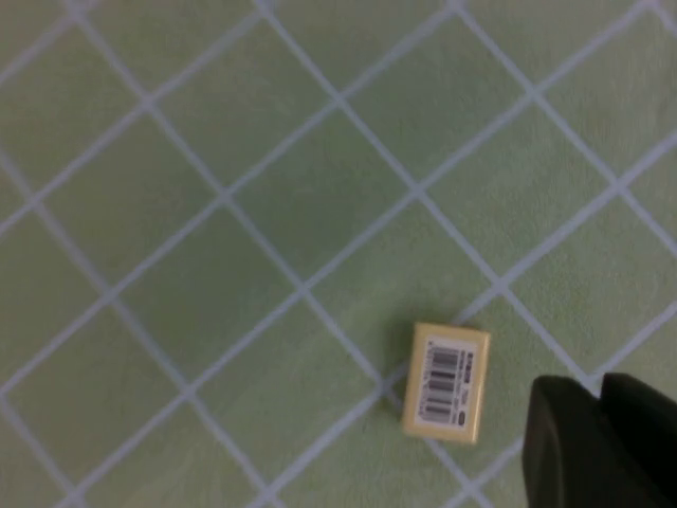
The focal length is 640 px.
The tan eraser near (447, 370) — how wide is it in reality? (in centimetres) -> Approximately 2.3 cm.
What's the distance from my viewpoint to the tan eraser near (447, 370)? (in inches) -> 7.8 in from the camera.
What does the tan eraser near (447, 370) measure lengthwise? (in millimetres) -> It's about 34 mm long.
